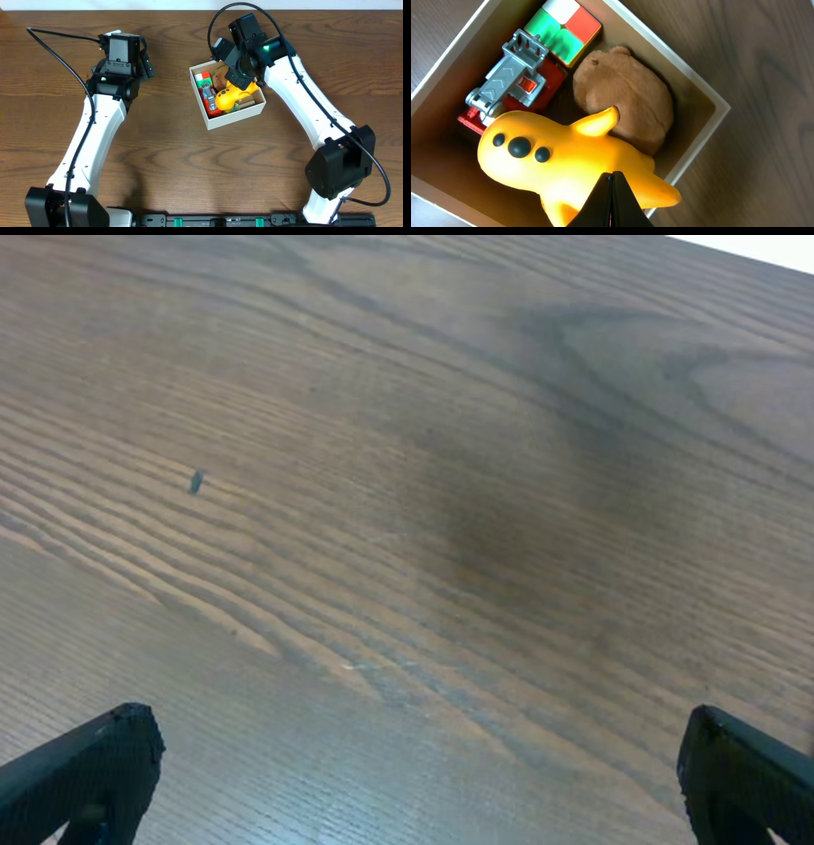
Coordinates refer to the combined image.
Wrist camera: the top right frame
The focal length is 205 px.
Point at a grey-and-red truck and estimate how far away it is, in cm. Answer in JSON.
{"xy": [512, 79], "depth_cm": 15.3}
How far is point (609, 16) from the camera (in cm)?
16.7
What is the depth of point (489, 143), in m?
0.133
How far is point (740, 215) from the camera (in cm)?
30.7
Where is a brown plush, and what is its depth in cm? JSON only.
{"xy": [627, 103], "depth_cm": 17.9}
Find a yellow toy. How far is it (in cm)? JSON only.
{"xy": [562, 165], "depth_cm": 13.7}
